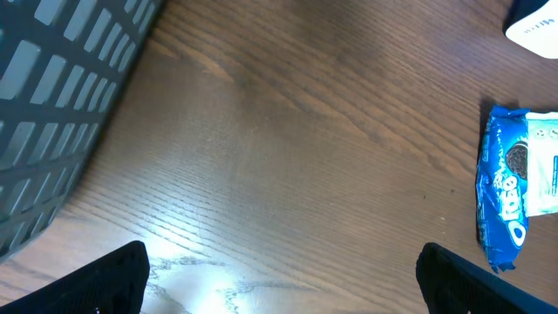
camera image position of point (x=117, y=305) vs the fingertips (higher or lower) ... lower
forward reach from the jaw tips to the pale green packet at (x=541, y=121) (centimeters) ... 25.9
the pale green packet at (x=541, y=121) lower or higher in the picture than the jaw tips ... higher
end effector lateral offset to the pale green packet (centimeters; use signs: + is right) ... 32.0
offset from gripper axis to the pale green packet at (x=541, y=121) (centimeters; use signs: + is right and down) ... (32.0, 3.9)
